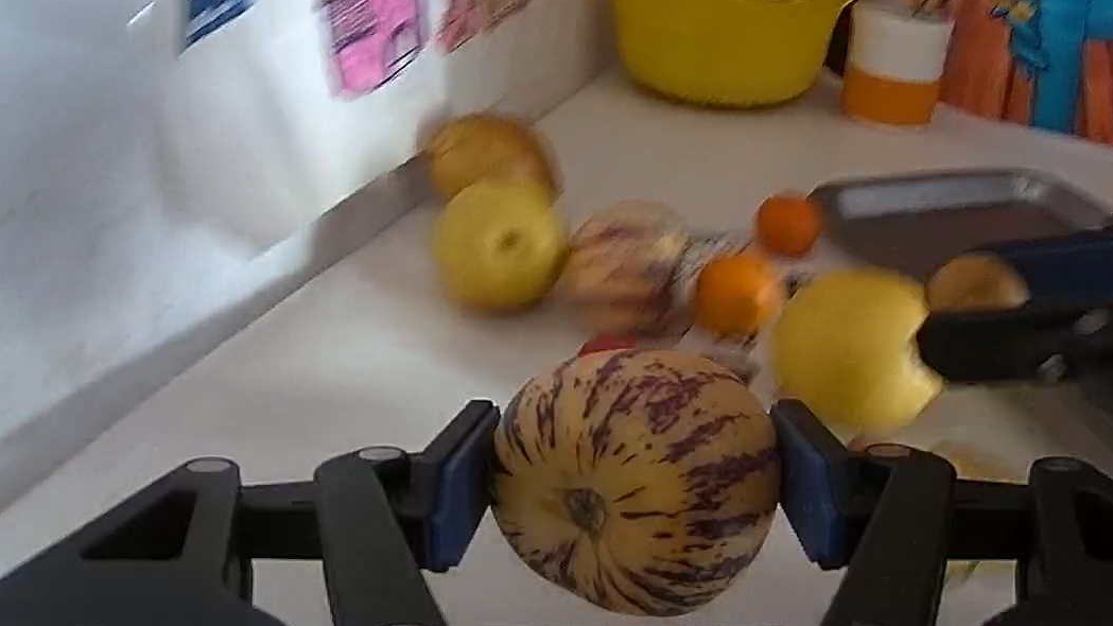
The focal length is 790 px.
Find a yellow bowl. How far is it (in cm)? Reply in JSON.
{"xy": [735, 35], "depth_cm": 52.2}
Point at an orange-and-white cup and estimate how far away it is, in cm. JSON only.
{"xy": [894, 68], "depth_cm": 54.7}
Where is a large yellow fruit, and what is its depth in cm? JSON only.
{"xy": [636, 475], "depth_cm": 11.2}
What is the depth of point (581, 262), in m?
0.280
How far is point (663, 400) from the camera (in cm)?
11.8
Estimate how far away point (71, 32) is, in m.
0.164
